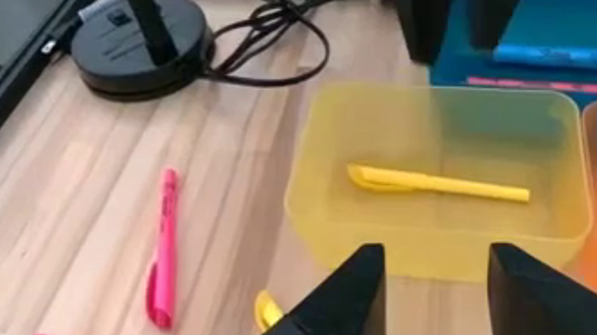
Would the pink marker @ (160, 278) be left of centre in a horizontally flipped copy of this image?
Options: no | yes
-> no
Counting the pink marker @ (160, 278) and the yellow marker @ (376, 179), how many lie further left in the image than the yellow marker @ (376, 179): one or none?
Options: none | one
-> one
